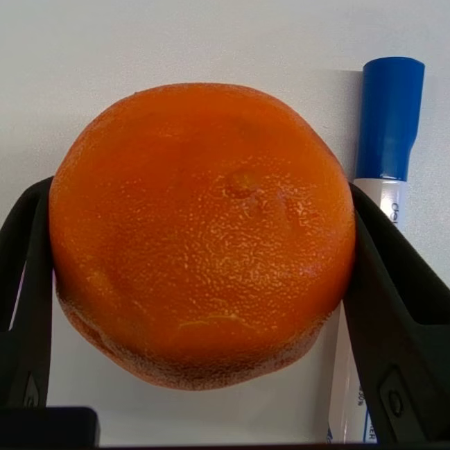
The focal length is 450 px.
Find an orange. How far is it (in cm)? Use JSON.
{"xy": [202, 224], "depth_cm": 8.2}
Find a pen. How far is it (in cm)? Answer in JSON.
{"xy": [391, 73], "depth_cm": 14.3}
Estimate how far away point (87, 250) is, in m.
0.088
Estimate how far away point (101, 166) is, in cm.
9.1
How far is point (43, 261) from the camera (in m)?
0.095
